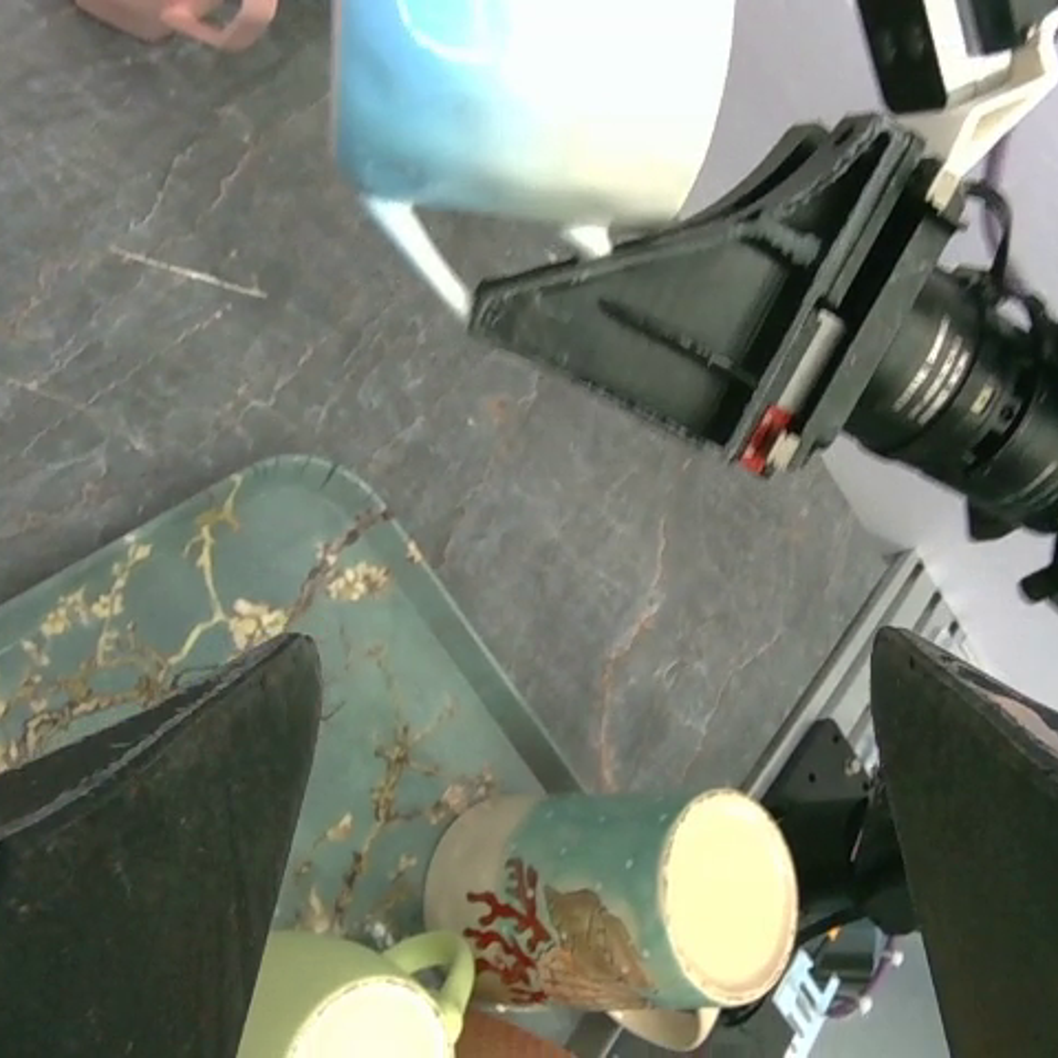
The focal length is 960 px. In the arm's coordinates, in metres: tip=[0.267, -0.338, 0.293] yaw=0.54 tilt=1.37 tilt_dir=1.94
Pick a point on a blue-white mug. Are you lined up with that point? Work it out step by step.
Blue-white mug: at (527, 109)
Where the gripper would land if it went straight down: (114, 833)
Gap right in the image ≈ -0.001 m
Gap up in the image ≈ 0.134 m
Image right, in the arm's axes = (cos(yaw), sin(yaw)) = (cos(0.54), sin(0.54)) = (0.858, 0.514)
Image up, in the arm's axes = (-sin(yaw), cos(yaw)) = (-0.514, 0.858)
Move = gap right × image right + gap up × image up = -0.001 × (0.858, 0.514) + 0.134 × (-0.514, 0.858) = (-0.070, 0.114) m
New position = tip + move = (0.267, -0.338) + (-0.070, 0.114) = (0.197, -0.224) m
Distance to move = √((-0.070)² + 0.114²) = 0.134 m
Lined up (within 0.02 m)? 0.134 ≥ 0.02, so no
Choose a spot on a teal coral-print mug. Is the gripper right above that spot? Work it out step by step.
Teal coral-print mug: at (618, 898)
Where the gripper would land if it went straight down: (114, 833)
Gap right in the image ≈ 0.141 m
Gap up in the image ≈ -0.023 m
Image right, in the arm's axes = (cos(yaw), sin(yaw)) = (cos(0.54), sin(0.54)) = (0.858, 0.514)
Image up, in the arm's axes = (-sin(yaw), cos(yaw)) = (-0.514, 0.858)
Move = gap right × image right + gap up × image up = 0.141 × (0.858, 0.514) + (-0.023) × (-0.514, 0.858) = (0.133, 0.053) m
New position = tip + move = (0.267, -0.338) + (0.133, 0.053) = (0.400, -0.285) m
Distance to move = √(0.133² + 0.053²) = 0.143 m
Lined up (within 0.02 m)? 0.143 ≥ 0.02, so no
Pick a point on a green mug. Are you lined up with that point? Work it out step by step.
Green mug: at (338, 997)
Where the gripper would land if it went straight down: (114, 833)
Gap right in the image ≈ 0.046 m
Gap up in the image ≈ -0.053 m
Image right, in the arm's axes = (cos(yaw), sin(yaw)) = (cos(0.54), sin(0.54)) = (0.858, 0.514)
Image up, in the arm's axes = (-sin(yaw), cos(yaw)) = (-0.514, 0.858)
Move = gap right × image right + gap up × image up = 0.046 × (0.858, 0.514) + (-0.053) × (-0.514, 0.858) = (0.067, -0.022) m
New position = tip + move = (0.267, -0.338) + (0.067, -0.022) = (0.334, -0.360) m
Distance to move = √(0.067² + (-0.022)²) = 0.071 m
Lined up (within 0.02 m)? 0.071 ≥ 0.02, so no
